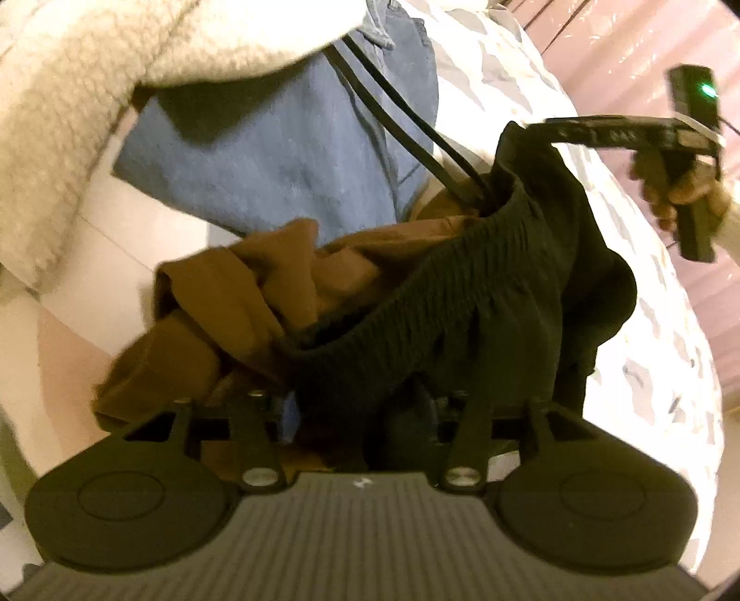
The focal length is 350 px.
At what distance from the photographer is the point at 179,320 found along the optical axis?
0.131 m

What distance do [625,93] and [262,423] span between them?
6.299 feet

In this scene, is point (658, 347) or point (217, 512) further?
point (658, 347)

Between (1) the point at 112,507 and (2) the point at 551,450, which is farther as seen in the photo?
(2) the point at 551,450

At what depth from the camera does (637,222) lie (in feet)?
2.681

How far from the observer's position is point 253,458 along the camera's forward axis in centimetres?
6.8

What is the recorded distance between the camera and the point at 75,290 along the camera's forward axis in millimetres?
156

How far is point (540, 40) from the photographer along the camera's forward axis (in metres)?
1.193

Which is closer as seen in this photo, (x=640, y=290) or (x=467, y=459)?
(x=467, y=459)

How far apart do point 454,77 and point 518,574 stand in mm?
562

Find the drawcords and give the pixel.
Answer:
[393, 125]

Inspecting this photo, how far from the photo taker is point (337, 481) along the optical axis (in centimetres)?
6.2

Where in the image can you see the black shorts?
(486, 296)

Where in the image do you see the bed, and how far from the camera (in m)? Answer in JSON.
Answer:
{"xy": [648, 370], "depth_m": 0.550}

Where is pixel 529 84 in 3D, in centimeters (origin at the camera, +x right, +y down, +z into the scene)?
(38.2, -50.2, 61.9)

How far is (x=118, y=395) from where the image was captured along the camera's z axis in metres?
0.118

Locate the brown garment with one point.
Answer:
[218,296]

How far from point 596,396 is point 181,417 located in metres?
0.571

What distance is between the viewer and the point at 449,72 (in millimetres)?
432

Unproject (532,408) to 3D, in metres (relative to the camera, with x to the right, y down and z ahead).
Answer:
(0.048, 0.030, 0.087)
